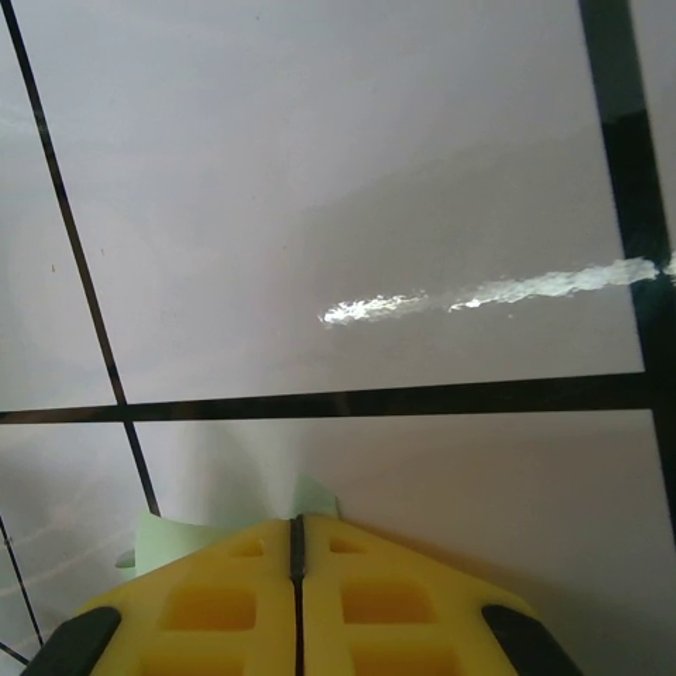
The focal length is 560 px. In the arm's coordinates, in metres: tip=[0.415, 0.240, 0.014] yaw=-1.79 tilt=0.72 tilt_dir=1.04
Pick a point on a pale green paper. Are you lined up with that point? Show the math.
Pale green paper: pixel (164, 541)
Going straight down, the gripper lands at: (306, 543)
Gap right in the picture: about -0.039 m
Gap up in the picture: about -0.016 m
Picture right, in the arm's axes = (cos(yaw), sin(yaw)) = (cos(-1.79), sin(-1.79)) = (-0.217, -0.976)
Picture up, in the arm's axes = (-sin(yaw), cos(yaw)) = (0.976, -0.217)
Move = gap right * picture right + gap up * picture up = -0.039 * (-0.217, -0.976) + (-0.016) * (0.976, -0.217) = (-0.007, 0.042) m
Goal = tip + move = (0.415, 0.240) + (-0.007, 0.042) = (0.408, 0.282) m
Distance to move = sqrt((-0.007)^2 + 0.042^2) = 0.043 m
Lined up (within 0.02 m)? 0.043 >= 0.02, so no
